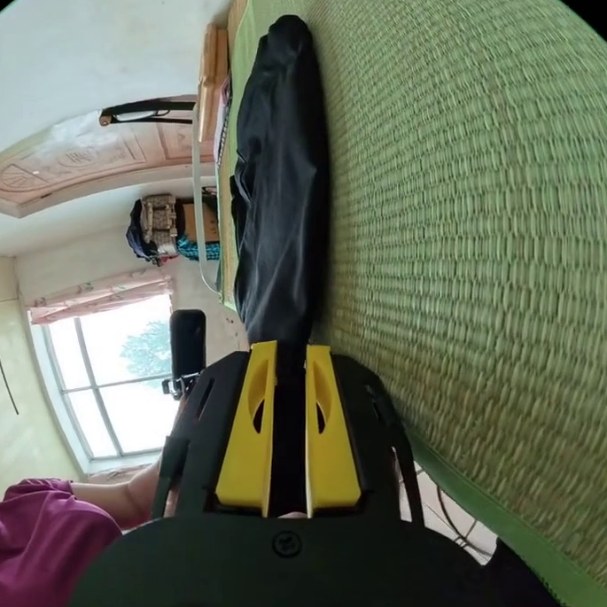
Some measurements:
From the camera, how far is pixel <105, 462>?
=> That's 10.7 feet.
Find the distance between pixel <69, 315> and the camera.
=> 9.1 feet.
What is the distance between pixel <69, 315> and pixel <152, 214>, measured point to point?
=> approx 7.3 feet
Depth estimate for pixel <69, 397>, please.
=> That's 10.1 feet.
Compute the depth of pixel <105, 244> in camera coordinates.
=> Maybe 9.7 feet.
